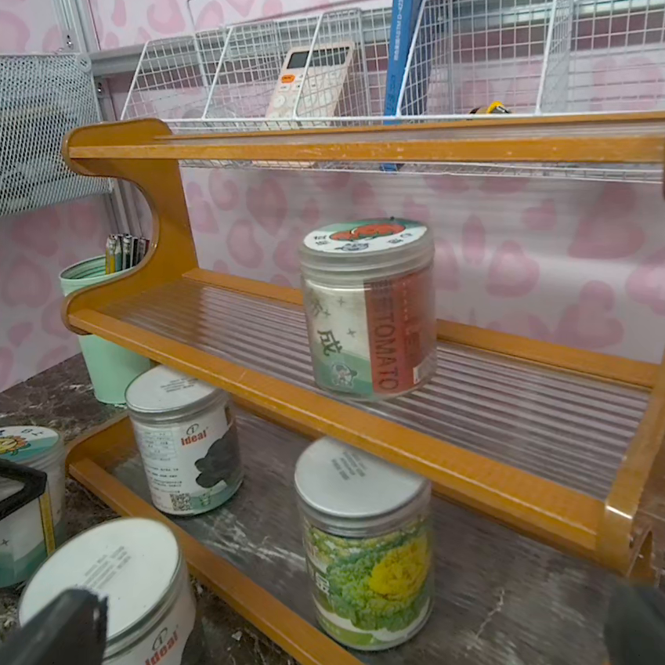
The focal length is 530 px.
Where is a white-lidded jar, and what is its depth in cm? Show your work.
Pixel: (178, 410)
Edges: (138, 449), (234, 425)
Apparent size = sqrt((234 - 138)^2 + (449 - 425)^2) = 99 px
Actual size: about 7.9 cm
Distance = focal length * actual size / apparent size = 530 * 7.9 / 99 = 42.3 cm
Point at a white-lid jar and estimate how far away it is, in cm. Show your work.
Pixel: (366, 504)
Edges: (305, 550), (432, 532)
Apparent size = sqrt((432 - 305)^2 + (550 - 532)^2) = 128 px
Actual size: about 7.7 cm
Distance = focal length * actual size / apparent size = 530 * 7.7 / 128 = 31.9 cm
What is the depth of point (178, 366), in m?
0.39
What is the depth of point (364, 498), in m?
0.30
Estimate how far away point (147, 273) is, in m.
0.55
